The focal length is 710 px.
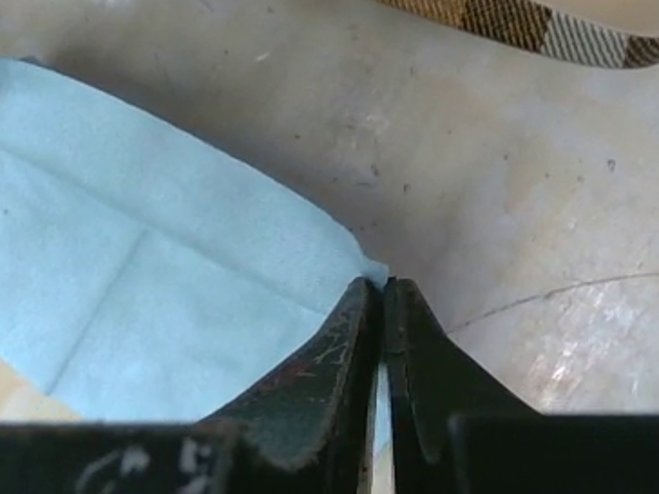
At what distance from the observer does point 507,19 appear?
129 millimetres

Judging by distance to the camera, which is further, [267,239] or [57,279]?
[57,279]

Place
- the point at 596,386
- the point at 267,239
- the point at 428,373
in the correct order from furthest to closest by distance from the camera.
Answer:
the point at 596,386, the point at 267,239, the point at 428,373

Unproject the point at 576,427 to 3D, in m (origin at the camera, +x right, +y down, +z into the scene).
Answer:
(0.012, 0.009, 0.034)

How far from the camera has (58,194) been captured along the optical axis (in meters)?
0.199

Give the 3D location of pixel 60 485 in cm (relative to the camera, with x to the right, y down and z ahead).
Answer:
(-1.2, 1.1, 3.4)

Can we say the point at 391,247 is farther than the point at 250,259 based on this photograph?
Yes

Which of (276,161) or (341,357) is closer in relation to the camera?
(341,357)

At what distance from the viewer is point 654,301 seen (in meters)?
0.180

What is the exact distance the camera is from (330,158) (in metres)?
0.190

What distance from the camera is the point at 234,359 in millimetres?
197

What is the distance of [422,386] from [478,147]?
0.108 m

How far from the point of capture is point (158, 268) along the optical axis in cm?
19.5

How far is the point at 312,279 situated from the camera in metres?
0.160

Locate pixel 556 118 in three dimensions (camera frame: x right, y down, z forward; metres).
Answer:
(0.059, -0.033, 0.179)

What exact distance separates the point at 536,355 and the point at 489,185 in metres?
0.047

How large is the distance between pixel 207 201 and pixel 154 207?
0.053 feet

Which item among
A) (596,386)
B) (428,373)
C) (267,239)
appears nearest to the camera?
(428,373)

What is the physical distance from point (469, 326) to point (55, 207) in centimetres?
11.6

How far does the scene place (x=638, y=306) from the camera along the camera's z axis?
0.592ft

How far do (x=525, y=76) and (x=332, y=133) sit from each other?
0.175 ft

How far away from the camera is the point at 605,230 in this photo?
7.08 inches

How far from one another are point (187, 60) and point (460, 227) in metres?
0.086
